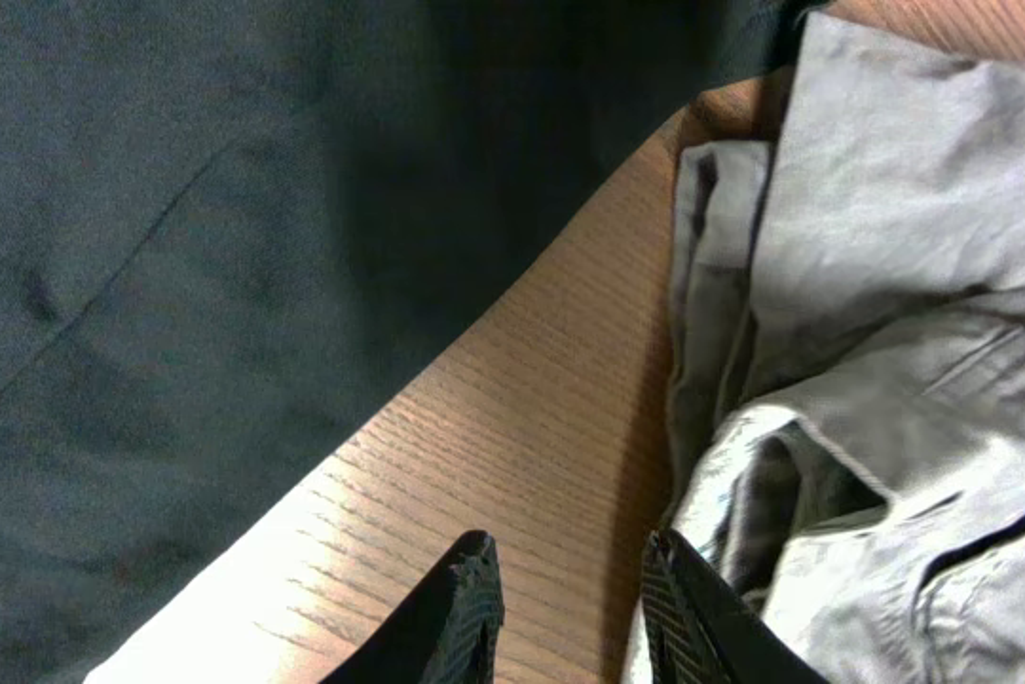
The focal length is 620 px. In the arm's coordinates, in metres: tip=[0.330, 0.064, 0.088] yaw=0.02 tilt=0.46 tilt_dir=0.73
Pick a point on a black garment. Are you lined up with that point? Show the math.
Black garment: at (274, 177)
Spot straight below the gripper: (452, 406)
Gap right in the picture ≈ -0.045 m
Gap up in the picture ≈ 0.065 m
Picture right, in the arm's axes = (cos(yaw), sin(yaw)) = (cos(0.02), sin(0.02)) = (1.000, 0.020)
Picture up, in the arm's axes = (-sin(yaw), cos(yaw)) = (-0.020, 1.000)
Move = gap right · picture right + gap up · picture up = -0.045 · (1.000, 0.020) + 0.065 · (-0.020, 1.000) = (-0.046, 0.064) m
Target = tip + move = (0.330, 0.064) + (-0.046, 0.064) = (0.284, 0.128) m
Distance to move = √((-0.046)² + 0.064²) = 0.079 m
Lined up (within 0.02 m)? 0.079 ≥ 0.02, so no
